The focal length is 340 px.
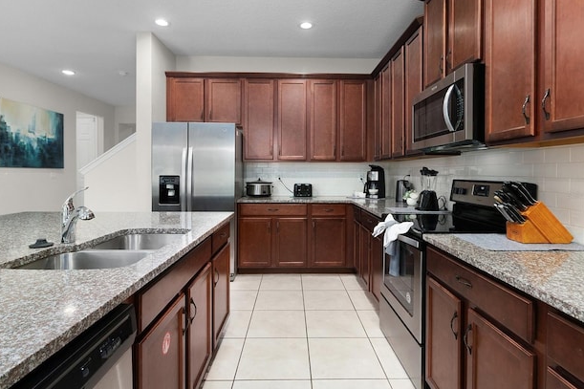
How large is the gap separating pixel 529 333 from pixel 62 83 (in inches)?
283

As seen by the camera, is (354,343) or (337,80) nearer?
(354,343)

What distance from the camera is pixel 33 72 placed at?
5.26 meters

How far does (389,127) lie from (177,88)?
8.53 feet

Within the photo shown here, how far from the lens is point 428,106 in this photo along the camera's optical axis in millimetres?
2358

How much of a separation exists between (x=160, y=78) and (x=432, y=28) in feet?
9.92

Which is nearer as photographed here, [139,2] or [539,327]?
[539,327]

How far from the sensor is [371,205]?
317 centimetres

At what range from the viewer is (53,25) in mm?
3591

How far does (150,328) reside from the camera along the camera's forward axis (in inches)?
42.9

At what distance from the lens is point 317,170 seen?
4.59m

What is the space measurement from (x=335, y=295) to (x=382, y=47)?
2.98 metres

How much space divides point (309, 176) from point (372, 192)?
3.09 ft

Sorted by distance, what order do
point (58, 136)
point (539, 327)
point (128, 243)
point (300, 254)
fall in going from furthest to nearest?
1. point (58, 136)
2. point (300, 254)
3. point (128, 243)
4. point (539, 327)

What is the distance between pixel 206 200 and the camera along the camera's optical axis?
3687 mm

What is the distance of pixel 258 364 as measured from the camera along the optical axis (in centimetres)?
212

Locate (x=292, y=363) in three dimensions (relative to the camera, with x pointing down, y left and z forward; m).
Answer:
(1.06, -0.01, 2.12)

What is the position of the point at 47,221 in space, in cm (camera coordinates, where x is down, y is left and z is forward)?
(16, 147, 204)

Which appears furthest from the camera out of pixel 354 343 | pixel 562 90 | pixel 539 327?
pixel 354 343

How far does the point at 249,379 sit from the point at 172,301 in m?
0.95

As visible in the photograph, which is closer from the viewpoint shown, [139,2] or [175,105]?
[139,2]

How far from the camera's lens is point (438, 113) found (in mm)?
2188

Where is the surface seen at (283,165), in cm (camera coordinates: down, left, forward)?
(-39, 12, 456)
